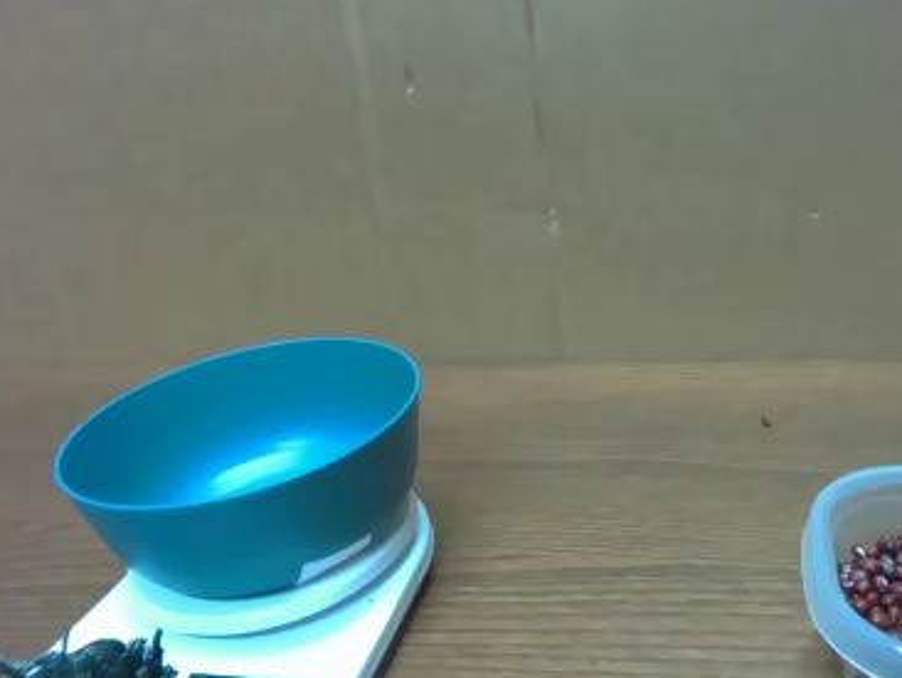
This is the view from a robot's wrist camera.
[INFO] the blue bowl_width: 13.9 centimetres
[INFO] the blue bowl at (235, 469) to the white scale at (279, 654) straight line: 13.5 centimetres
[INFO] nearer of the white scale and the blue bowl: the white scale
